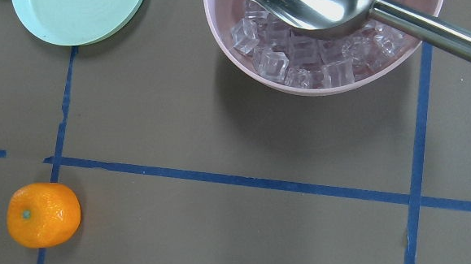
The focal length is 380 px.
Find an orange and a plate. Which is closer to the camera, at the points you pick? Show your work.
Orange: at (42, 209), depth: about 39.4 cm
Plate: at (70, 3), depth: about 46.8 cm
Comparison: 39.4 < 46.8
Answer: orange
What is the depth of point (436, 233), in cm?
36.8
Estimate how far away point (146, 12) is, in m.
0.451
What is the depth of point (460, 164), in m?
0.370
